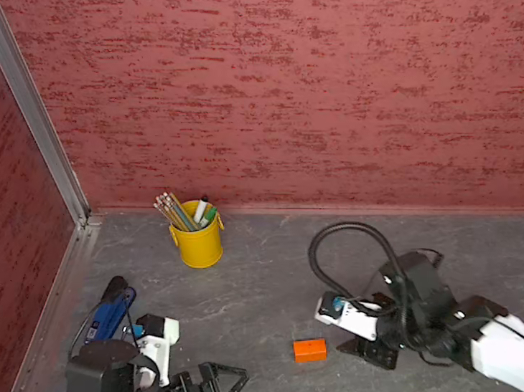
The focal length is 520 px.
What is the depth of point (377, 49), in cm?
93.7
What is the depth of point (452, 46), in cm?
93.5
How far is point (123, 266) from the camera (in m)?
1.130
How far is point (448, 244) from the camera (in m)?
1.181
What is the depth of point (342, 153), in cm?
111.8
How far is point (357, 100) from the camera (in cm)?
102.2
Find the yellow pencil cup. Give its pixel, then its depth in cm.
(201, 247), 109.4 cm
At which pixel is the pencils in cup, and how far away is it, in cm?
(166, 203), 100.4 cm
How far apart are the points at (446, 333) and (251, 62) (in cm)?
64.6
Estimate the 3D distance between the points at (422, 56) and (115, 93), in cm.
59.4
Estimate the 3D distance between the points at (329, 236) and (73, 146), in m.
0.765
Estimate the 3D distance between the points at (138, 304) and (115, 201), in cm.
32.0
